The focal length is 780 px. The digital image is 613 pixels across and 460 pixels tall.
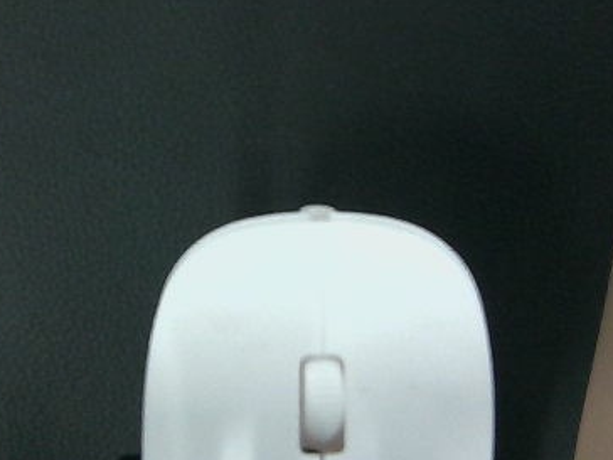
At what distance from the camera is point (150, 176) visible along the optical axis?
16.5cm

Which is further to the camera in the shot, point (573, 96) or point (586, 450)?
point (586, 450)

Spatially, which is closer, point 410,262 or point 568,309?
point 410,262

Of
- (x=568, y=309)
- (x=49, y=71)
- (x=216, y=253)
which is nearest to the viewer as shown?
(x=216, y=253)

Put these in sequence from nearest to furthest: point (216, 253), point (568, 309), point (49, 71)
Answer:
point (216, 253) < point (49, 71) < point (568, 309)

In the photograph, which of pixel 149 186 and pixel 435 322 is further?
pixel 149 186

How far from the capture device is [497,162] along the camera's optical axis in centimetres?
17.2

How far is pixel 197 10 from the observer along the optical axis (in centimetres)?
15.8

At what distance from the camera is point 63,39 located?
15.7 cm

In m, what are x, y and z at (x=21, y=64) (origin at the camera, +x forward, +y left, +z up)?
(0.157, 0.059, 0.034)

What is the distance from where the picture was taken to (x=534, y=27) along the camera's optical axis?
166mm

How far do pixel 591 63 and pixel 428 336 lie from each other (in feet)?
0.250

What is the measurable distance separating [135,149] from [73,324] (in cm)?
4.2

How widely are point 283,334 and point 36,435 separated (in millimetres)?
83

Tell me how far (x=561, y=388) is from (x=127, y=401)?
0.100 metres

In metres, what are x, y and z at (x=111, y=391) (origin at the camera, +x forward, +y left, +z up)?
(0.177, 0.044, -0.037)

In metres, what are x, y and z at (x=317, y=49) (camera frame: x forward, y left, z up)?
(0.162, -0.002, 0.037)

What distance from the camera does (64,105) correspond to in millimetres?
160

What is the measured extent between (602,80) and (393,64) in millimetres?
45

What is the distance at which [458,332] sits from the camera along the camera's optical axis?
132 mm

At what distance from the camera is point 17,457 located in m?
0.179

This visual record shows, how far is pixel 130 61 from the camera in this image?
0.522ft

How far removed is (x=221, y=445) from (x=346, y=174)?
0.066m
